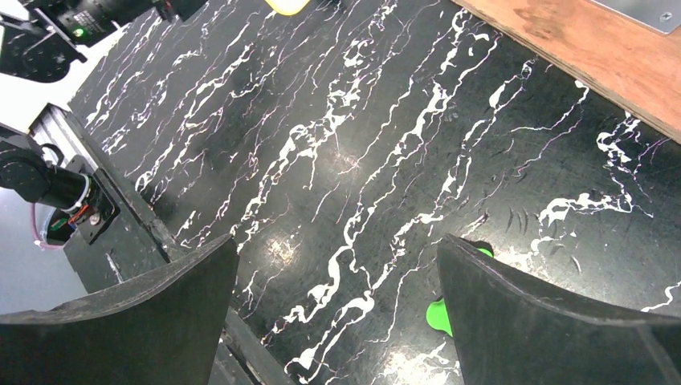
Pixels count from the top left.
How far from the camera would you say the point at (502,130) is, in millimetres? 327
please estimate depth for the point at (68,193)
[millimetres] 527
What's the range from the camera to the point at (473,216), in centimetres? 31.2
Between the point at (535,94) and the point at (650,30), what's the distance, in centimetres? 9.5
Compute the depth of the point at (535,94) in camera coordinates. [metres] 0.325
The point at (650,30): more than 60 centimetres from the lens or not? No
